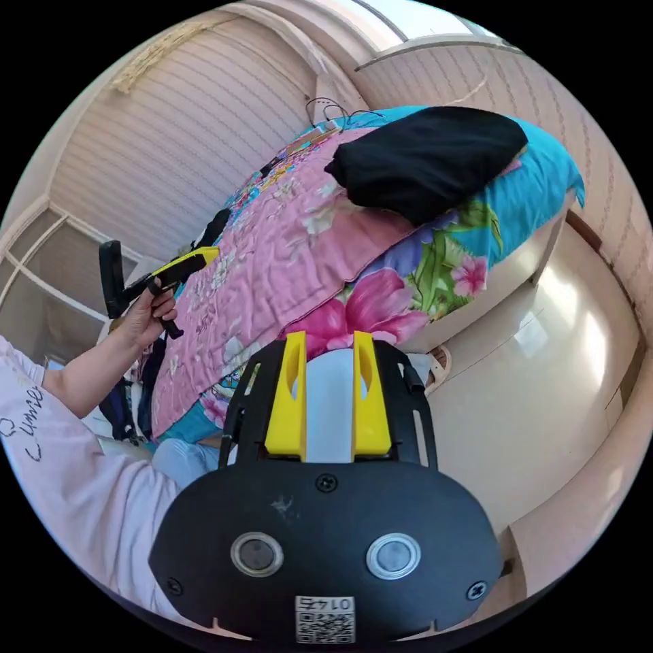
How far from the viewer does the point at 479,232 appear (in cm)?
27.6

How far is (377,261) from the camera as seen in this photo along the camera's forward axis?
389mm

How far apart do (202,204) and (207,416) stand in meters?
3.107

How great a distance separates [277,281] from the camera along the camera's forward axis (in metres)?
0.511

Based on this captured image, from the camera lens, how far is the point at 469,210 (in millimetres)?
268

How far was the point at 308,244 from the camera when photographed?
507 millimetres

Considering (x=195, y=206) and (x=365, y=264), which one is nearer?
(x=365, y=264)

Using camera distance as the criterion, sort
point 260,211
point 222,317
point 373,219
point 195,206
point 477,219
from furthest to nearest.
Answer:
point 195,206, point 260,211, point 222,317, point 373,219, point 477,219

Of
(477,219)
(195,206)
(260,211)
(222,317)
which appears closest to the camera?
(477,219)

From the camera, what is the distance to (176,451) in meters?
0.698

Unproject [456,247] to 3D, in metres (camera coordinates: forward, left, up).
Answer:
(0.315, -0.262, 0.175)

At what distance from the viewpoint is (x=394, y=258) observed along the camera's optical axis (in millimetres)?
373

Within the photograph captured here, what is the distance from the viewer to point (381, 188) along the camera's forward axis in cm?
28.4

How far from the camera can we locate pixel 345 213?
459 millimetres

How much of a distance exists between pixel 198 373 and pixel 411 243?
0.851 metres

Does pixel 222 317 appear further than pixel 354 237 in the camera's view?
Yes

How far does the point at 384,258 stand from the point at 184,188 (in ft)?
10.891

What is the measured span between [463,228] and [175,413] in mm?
1338

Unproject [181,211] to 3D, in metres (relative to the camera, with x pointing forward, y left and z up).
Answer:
(2.097, 2.272, 1.914)

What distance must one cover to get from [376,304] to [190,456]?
1087 millimetres

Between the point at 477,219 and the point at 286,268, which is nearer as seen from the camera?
the point at 477,219

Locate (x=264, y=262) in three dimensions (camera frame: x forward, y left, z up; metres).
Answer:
(0.589, 0.208, 0.238)

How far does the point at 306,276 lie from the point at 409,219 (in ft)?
0.903
